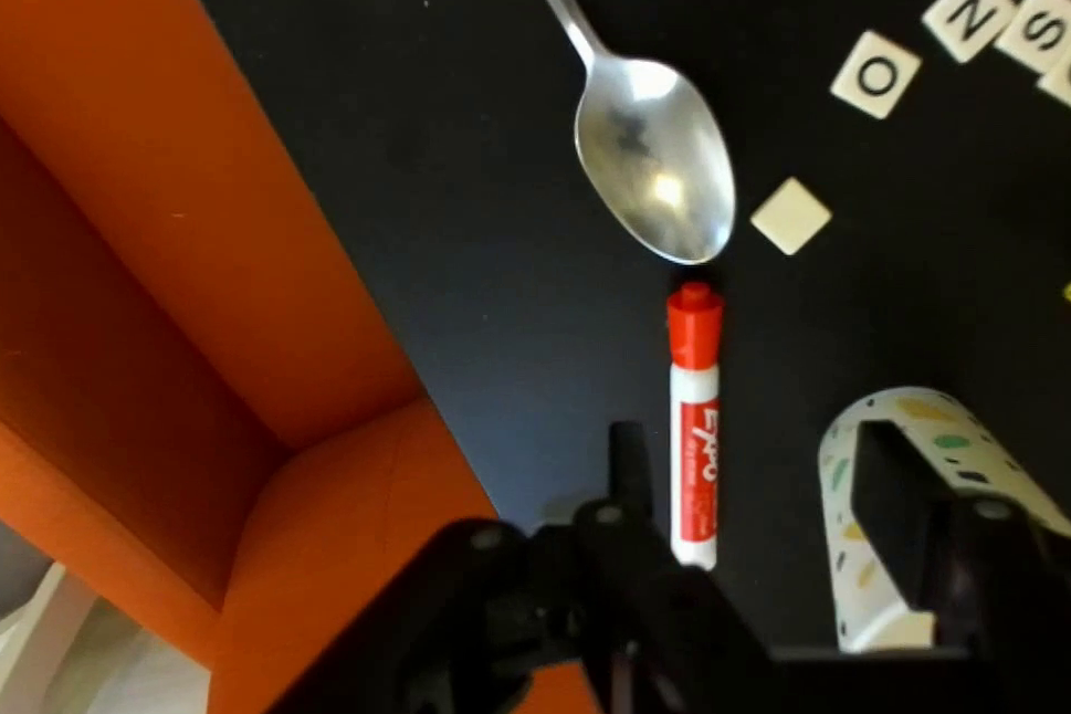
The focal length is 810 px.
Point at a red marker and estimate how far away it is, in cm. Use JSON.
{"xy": [695, 305], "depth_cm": 26.8}
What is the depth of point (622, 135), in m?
0.240
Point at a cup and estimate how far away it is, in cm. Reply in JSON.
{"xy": [877, 623], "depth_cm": 20.4}
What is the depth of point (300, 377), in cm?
79.5
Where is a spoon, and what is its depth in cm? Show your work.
Location: (651, 148)
Edges: (574, 130), (696, 89)
Size in the image = √((696 − 574)² + (130 − 89)²) = 129 px
Real size ≈ 3.7 cm
Depth = focal length × real size / size in the image = 810 × 3.7 / 129 = 23.2 cm
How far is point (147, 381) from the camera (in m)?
0.721
